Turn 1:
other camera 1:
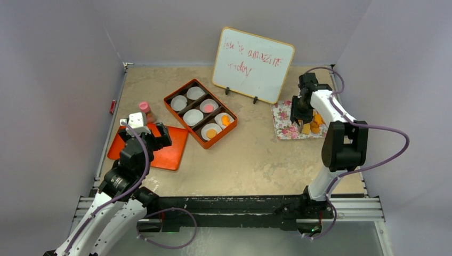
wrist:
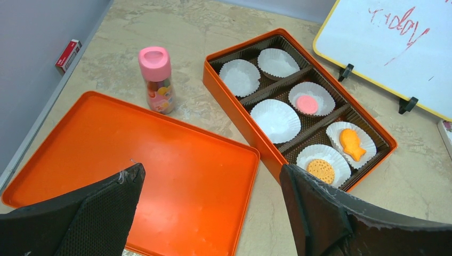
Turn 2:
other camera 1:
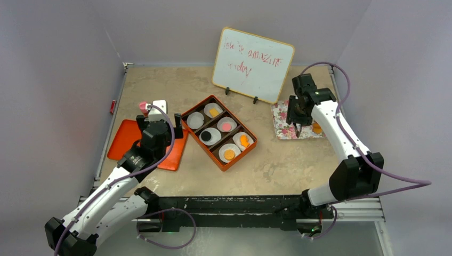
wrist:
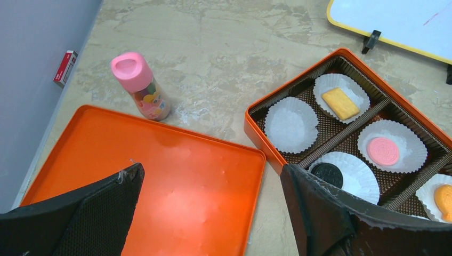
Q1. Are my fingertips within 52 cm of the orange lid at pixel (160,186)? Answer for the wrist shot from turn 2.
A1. Yes.

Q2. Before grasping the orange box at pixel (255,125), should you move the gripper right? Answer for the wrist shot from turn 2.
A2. Yes.

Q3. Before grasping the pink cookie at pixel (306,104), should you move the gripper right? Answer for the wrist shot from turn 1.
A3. Yes.

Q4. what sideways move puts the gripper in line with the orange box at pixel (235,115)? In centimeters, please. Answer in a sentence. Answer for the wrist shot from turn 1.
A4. Laterally, the orange box at pixel (235,115) lies away from the gripper tips by 1.8 cm right.

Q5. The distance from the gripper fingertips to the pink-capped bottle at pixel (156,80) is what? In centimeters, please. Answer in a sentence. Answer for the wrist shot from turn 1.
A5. The pink-capped bottle at pixel (156,80) sits 22.2 cm from the gripper's fingertips.

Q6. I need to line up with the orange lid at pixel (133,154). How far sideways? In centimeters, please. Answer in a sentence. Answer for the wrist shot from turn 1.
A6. Taken left-right from the claw, the orange lid at pixel (133,154) is located 14.5 cm left.

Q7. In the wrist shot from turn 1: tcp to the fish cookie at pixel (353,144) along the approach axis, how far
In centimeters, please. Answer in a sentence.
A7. Measured along the approach axis, the fingertips are short of the fish cookie at pixel (353,144) by 18.0 cm.

